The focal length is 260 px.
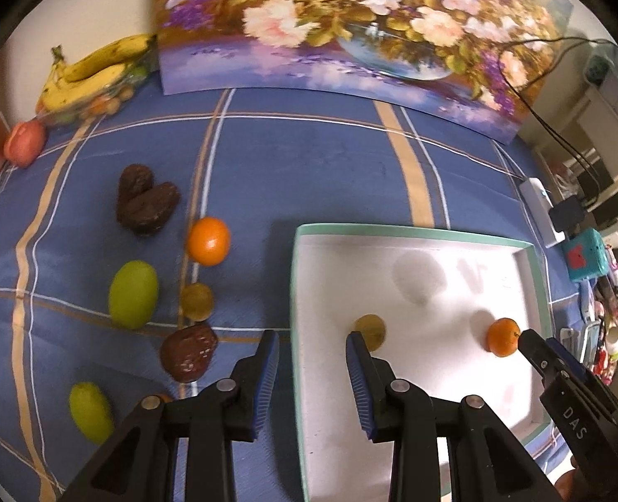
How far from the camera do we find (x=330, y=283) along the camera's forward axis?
0.636 ft

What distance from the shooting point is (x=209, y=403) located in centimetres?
6.3

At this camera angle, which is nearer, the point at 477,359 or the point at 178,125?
the point at 477,359

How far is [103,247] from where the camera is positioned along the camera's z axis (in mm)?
174

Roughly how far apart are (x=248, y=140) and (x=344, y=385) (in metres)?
0.239

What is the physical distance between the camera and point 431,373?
0.178 metres

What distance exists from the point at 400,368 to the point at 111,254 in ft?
0.865

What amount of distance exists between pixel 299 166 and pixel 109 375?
0.250m

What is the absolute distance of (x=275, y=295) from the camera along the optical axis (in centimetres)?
18.6

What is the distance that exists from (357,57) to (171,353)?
367mm

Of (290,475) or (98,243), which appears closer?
(290,475)

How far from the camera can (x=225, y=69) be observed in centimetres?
25.1

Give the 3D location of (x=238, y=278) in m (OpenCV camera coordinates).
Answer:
(-0.053, 0.020, 0.186)

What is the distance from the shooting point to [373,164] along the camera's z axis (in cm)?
24.6

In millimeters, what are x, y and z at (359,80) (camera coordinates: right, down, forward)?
(66, -231, 280)

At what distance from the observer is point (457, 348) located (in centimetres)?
18.9

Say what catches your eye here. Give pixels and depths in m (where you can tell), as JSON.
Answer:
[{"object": "pink-red fruit", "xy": [23, 142]}, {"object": "small yellow-brown fruit", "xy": [371, 329], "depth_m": 0.165}, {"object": "orange", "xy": [503, 337], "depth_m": 0.172}]

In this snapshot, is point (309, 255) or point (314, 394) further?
point (309, 255)
